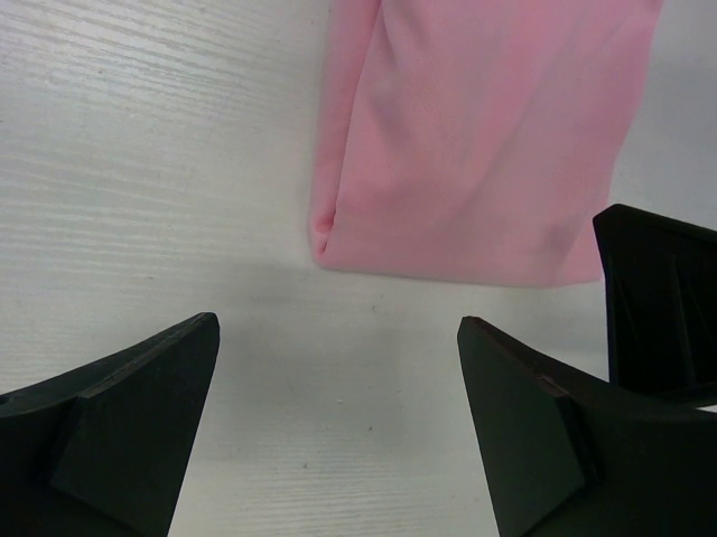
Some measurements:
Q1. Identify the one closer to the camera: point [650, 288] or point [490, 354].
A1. point [490, 354]

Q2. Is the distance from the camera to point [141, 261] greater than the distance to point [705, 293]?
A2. Yes

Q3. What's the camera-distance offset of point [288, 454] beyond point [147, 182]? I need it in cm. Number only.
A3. 4.4

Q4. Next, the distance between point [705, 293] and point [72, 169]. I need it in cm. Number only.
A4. 23.0

